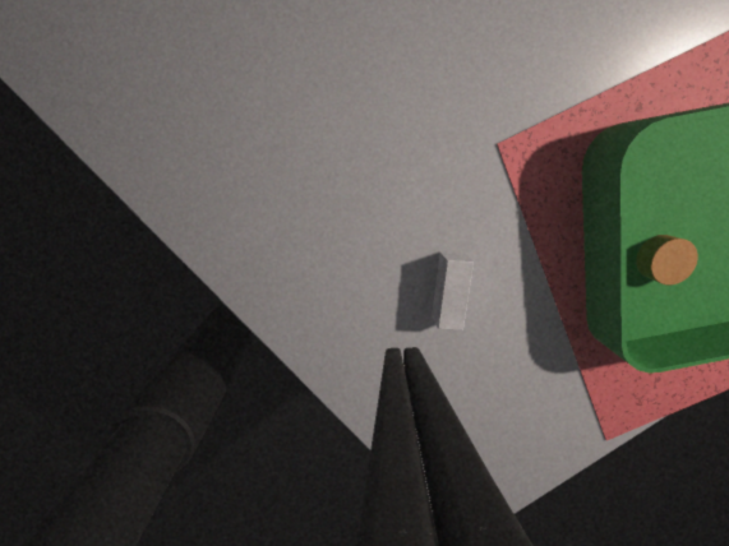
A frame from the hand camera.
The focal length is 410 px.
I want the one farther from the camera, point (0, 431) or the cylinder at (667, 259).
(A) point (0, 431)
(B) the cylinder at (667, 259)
A
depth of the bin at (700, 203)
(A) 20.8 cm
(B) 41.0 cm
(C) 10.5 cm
B
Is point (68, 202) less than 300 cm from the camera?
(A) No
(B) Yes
B
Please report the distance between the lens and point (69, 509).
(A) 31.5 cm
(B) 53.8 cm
A
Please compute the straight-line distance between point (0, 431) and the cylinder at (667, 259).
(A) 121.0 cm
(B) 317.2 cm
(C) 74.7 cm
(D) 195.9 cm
D
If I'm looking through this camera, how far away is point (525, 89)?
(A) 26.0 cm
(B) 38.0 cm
B
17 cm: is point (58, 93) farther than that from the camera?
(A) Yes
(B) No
A
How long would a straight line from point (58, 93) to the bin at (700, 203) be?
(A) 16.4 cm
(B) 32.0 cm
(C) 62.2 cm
C
